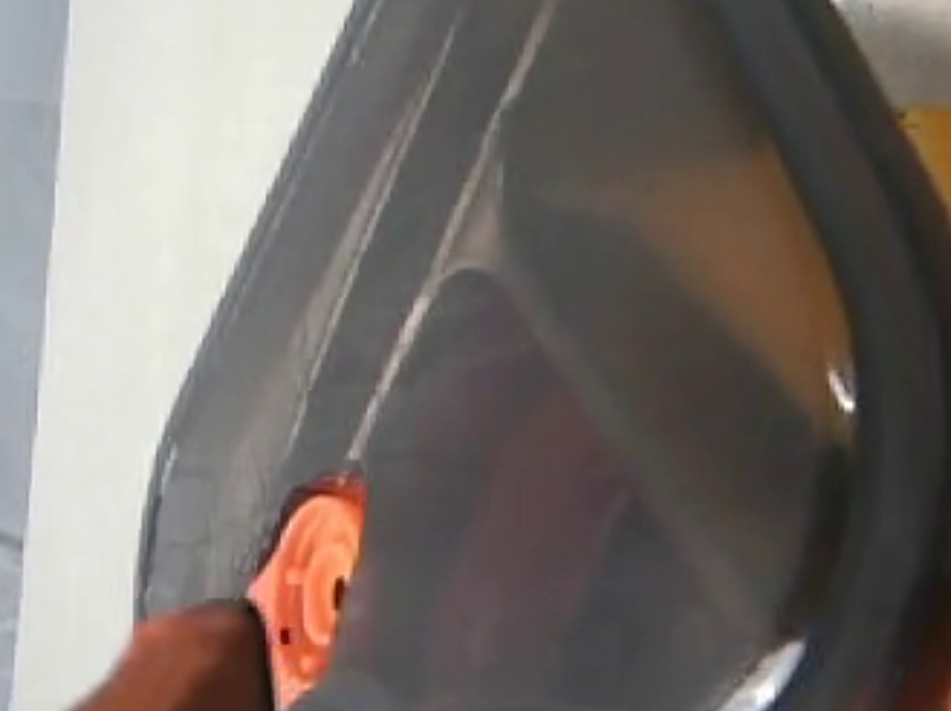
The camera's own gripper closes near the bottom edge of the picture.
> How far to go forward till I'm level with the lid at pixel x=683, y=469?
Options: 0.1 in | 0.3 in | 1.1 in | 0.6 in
1.1 in
